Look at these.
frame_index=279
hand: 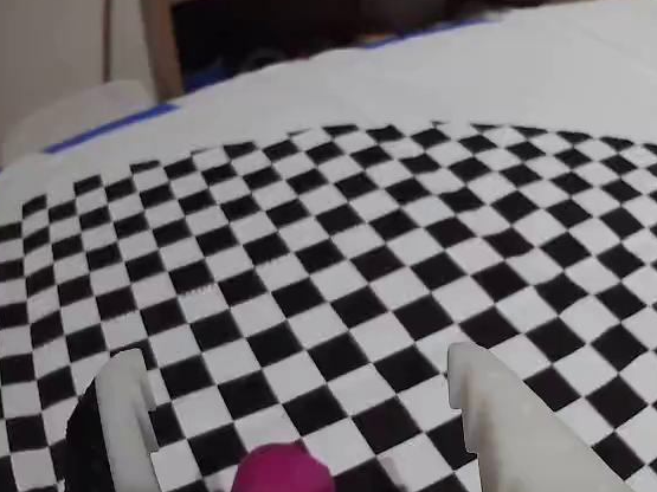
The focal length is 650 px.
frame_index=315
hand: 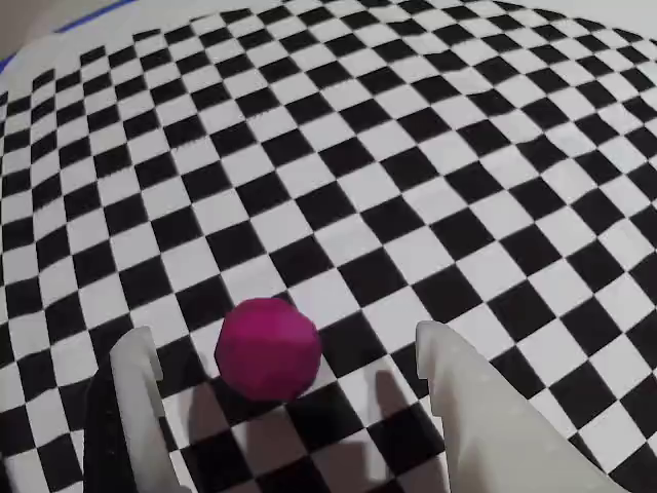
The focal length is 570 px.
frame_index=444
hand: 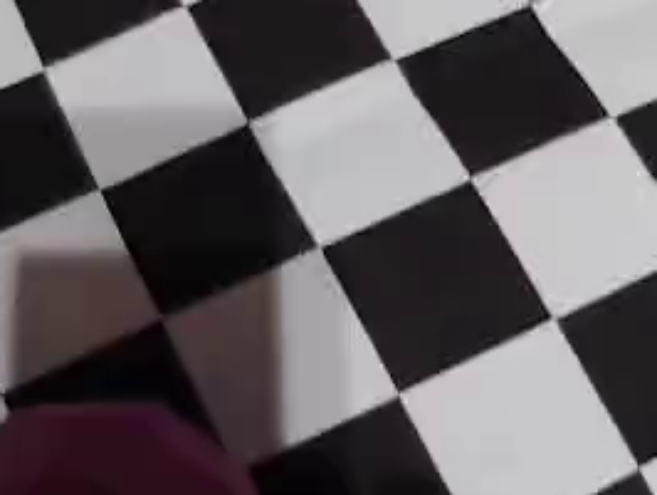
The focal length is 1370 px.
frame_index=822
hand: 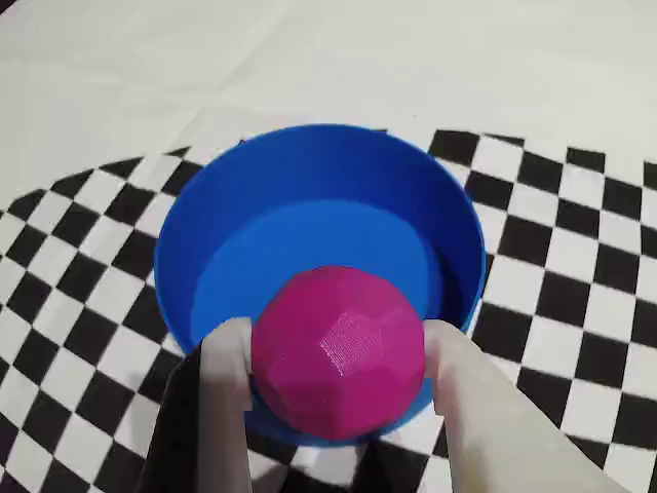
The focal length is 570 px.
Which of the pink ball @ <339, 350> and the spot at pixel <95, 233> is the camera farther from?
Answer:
the spot at pixel <95, 233>
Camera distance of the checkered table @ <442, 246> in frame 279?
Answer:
12.1in
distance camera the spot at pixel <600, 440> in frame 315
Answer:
6.6in
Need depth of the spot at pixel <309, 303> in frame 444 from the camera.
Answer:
6.2in
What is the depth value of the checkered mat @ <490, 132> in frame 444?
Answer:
6.6in
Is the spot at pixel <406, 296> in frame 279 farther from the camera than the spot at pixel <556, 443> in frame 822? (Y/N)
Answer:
Y
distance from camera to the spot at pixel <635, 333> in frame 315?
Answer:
7.6in
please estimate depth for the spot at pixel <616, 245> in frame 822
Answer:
8.3in
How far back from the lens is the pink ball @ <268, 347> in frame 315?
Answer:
6.5in
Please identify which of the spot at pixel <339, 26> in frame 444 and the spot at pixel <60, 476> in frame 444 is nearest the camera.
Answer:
the spot at pixel <60, 476> in frame 444
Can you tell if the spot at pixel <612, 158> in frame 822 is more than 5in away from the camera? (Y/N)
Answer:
Y
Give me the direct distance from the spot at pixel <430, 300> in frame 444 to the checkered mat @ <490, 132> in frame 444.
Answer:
0.9in
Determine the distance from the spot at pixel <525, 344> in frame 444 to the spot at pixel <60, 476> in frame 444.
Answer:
2.3in
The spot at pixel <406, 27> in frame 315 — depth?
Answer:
12.4in
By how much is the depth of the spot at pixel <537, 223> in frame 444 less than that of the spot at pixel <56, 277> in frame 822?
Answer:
1.7in
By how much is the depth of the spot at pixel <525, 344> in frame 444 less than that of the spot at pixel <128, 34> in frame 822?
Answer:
6.0in
